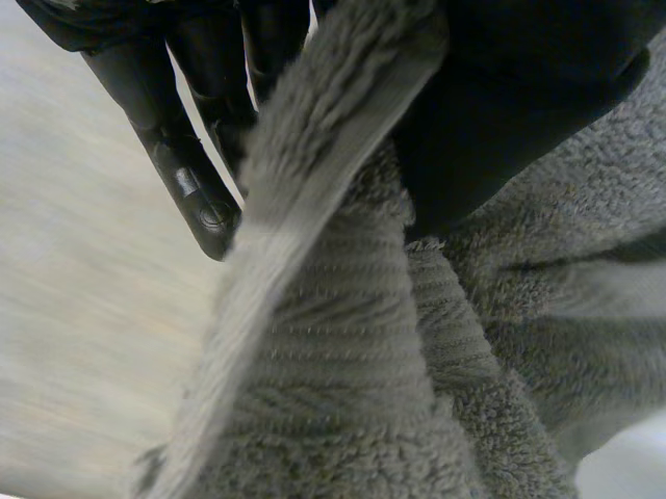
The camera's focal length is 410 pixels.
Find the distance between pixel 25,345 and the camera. 49.6 cm
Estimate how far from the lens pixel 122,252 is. 53.6 cm
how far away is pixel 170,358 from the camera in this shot 57.4 cm
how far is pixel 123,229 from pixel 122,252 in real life 3.0 cm
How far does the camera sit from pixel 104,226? 52.5 cm
